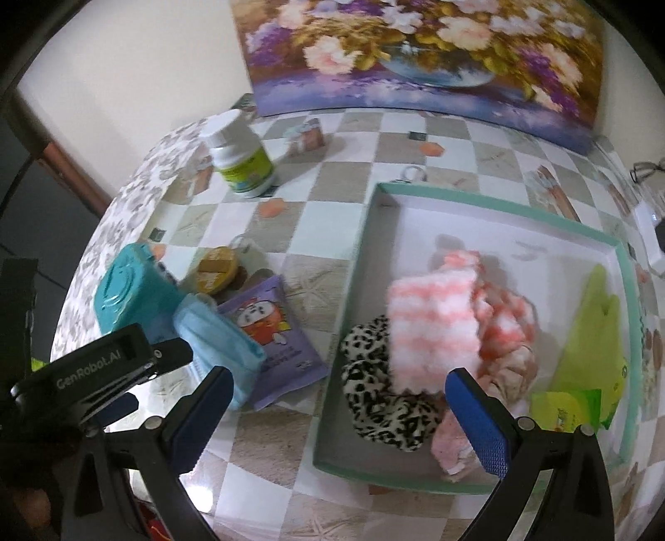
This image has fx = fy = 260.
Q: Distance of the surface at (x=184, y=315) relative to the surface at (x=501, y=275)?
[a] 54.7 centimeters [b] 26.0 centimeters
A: [b] 26.0 centimeters
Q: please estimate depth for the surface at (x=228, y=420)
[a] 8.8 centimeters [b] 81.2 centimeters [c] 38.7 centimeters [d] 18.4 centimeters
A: [d] 18.4 centimeters
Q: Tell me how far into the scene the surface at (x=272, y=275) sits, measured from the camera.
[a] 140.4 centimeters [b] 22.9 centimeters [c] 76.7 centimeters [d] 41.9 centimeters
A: [b] 22.9 centimeters
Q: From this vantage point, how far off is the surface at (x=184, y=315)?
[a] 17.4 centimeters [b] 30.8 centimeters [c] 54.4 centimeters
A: [a] 17.4 centimeters
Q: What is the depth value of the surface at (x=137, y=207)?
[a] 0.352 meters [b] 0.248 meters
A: [a] 0.352 meters
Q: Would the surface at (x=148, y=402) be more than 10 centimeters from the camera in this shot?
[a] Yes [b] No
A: [a] Yes
